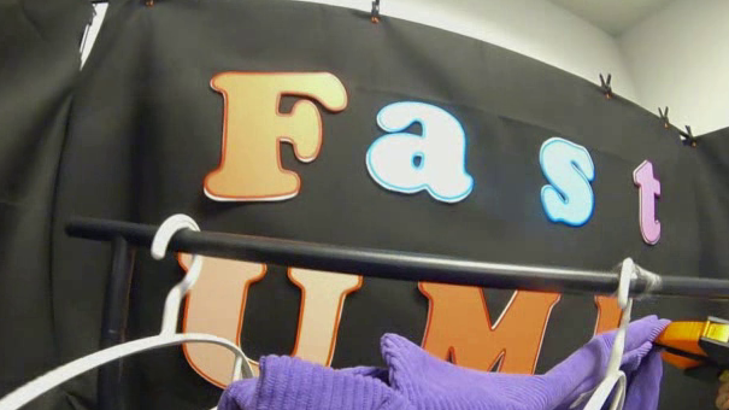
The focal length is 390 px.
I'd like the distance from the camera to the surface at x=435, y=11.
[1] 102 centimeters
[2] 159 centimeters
1
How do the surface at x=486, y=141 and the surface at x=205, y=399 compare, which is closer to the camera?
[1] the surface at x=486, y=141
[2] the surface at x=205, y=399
2
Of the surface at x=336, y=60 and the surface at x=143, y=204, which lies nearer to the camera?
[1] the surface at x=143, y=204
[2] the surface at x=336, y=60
1
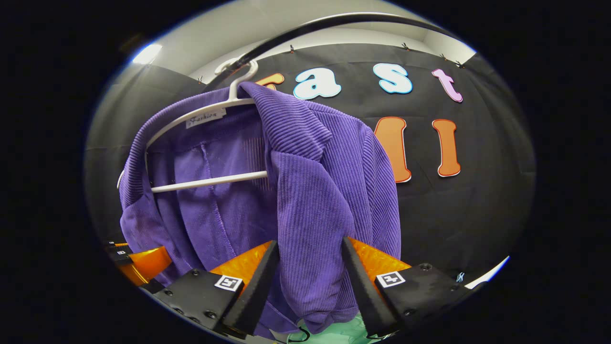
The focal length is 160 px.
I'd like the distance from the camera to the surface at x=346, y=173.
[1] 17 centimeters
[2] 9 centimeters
1
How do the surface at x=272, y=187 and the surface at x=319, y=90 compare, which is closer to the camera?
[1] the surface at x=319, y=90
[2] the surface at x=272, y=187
2
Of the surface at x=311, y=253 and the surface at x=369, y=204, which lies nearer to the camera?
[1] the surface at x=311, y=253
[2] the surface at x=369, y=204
1
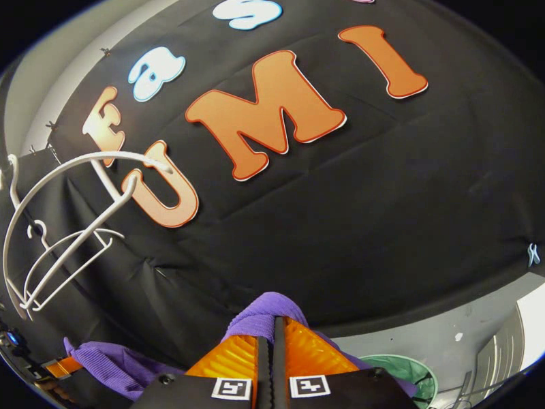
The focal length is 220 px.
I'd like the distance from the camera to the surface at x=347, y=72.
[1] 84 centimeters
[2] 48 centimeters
2
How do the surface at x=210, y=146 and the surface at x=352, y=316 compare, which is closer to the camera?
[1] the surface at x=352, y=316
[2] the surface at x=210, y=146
2
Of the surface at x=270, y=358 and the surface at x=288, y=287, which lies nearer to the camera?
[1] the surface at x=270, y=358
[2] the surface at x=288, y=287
1
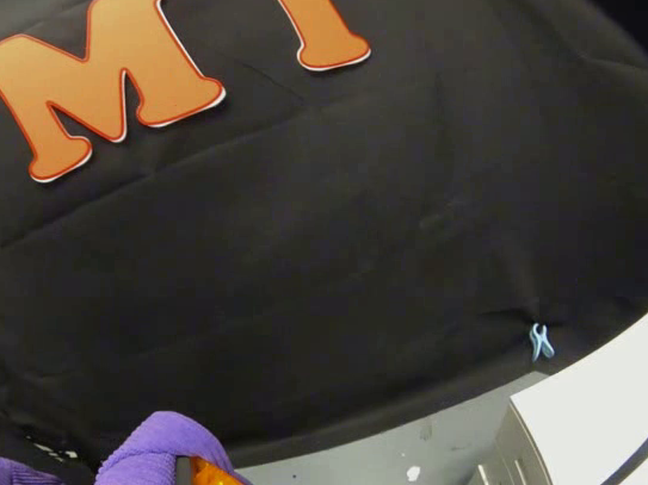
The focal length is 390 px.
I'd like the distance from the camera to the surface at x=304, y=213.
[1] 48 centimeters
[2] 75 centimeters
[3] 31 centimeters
2
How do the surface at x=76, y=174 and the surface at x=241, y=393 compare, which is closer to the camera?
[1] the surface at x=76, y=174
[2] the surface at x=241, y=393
1
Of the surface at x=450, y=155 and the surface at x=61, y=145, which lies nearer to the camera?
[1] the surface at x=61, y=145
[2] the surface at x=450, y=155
1
